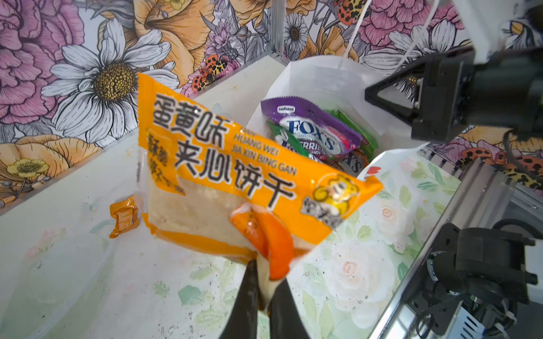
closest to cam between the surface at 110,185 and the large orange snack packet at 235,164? large orange snack packet at 235,164
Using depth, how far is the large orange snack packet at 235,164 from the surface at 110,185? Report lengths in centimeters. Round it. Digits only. 57
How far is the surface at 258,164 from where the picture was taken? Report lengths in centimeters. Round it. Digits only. 8
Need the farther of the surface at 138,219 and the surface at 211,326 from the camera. surface at 138,219
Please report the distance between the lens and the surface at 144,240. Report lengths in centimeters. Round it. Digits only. 42
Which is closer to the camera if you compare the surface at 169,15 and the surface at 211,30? surface at 169,15
